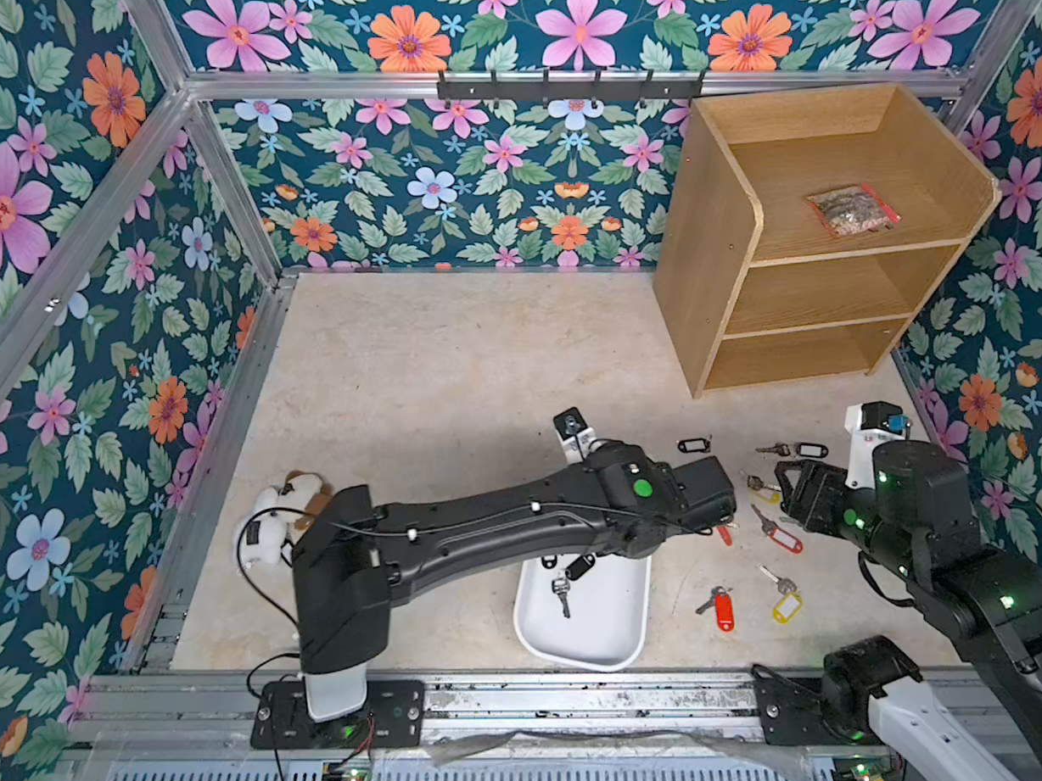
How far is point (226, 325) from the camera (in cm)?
113.1
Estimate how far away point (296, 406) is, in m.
1.04
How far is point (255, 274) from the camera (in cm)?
123.2
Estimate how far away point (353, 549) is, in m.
0.49
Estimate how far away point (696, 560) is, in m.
0.88
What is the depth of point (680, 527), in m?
0.58
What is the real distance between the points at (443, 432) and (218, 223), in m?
0.55
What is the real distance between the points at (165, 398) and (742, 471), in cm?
89.7
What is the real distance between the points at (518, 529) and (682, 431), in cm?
58.8
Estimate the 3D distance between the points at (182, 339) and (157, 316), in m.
0.07
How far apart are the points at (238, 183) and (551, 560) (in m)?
0.83
